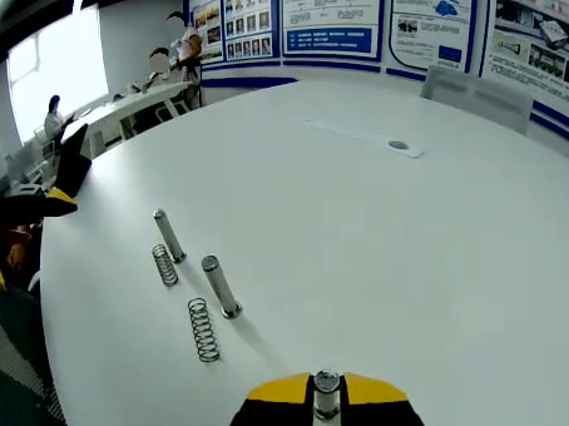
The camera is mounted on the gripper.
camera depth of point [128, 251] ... 27.2 cm
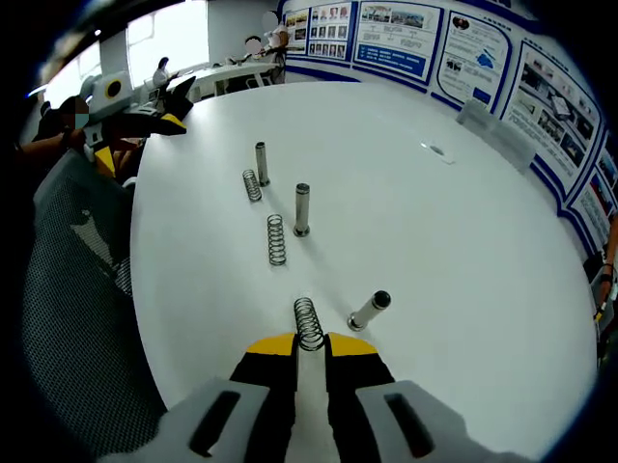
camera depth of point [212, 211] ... 21.7 cm
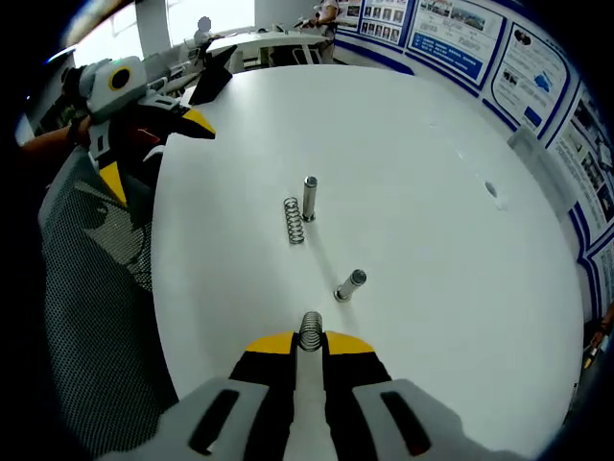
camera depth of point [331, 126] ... 31.5 cm
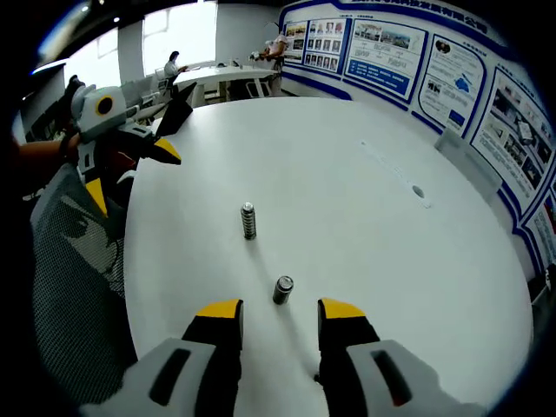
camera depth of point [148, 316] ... 14.6 cm
